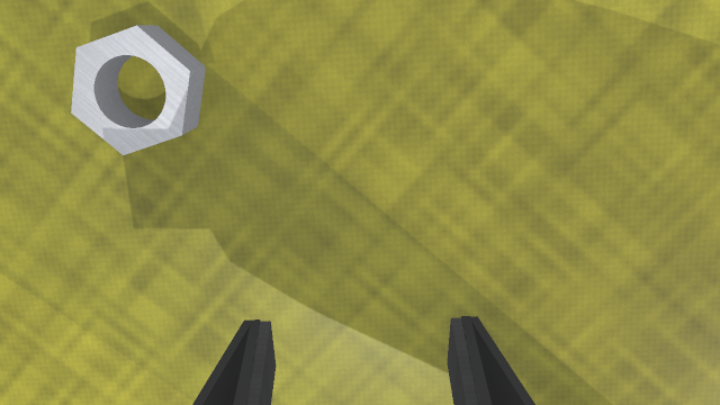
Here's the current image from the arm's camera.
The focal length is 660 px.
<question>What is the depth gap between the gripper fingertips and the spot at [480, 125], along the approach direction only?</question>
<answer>72 mm</answer>
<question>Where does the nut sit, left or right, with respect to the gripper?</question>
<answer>Left</answer>
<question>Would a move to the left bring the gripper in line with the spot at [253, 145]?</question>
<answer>Yes</answer>
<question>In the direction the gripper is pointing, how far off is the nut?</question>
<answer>70 mm</answer>
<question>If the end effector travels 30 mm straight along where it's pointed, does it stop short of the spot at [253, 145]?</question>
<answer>Yes</answer>
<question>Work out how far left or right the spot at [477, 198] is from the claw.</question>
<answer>Right 37 mm</answer>
